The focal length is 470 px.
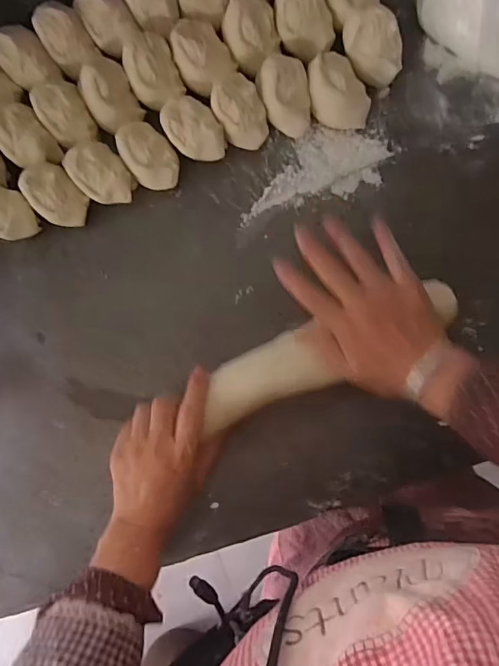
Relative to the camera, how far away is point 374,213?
0.44 meters

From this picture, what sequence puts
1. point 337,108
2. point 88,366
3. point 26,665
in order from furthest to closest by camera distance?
point 88,366 > point 337,108 > point 26,665

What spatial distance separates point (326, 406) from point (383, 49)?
35.4 cm

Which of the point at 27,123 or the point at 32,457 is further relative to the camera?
the point at 32,457

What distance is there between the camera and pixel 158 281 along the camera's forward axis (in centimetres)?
51.7

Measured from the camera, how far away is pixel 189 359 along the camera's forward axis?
0.51 meters

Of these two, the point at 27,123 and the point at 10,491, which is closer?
the point at 27,123

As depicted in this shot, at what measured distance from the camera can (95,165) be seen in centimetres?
47.1

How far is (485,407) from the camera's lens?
1.186 feet

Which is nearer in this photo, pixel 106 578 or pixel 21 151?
pixel 106 578

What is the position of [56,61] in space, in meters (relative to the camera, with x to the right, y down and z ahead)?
(-0.199, -0.280, 0.480)

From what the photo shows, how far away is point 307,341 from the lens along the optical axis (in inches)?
17.46

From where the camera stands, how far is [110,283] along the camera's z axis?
52.3 centimetres

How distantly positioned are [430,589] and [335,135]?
422mm

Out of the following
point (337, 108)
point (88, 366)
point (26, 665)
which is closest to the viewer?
point (26, 665)

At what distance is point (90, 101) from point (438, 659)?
20.58 inches

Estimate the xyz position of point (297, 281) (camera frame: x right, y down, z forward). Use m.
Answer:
(0.047, -0.050, 0.454)

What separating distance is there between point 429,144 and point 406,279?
165 mm

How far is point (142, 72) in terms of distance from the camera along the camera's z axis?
46.3cm

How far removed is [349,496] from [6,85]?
0.57 meters

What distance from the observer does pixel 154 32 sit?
461 mm

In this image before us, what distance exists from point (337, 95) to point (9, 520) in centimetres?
58.2

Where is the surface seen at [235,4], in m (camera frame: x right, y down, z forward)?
(-0.014, -0.315, 0.448)
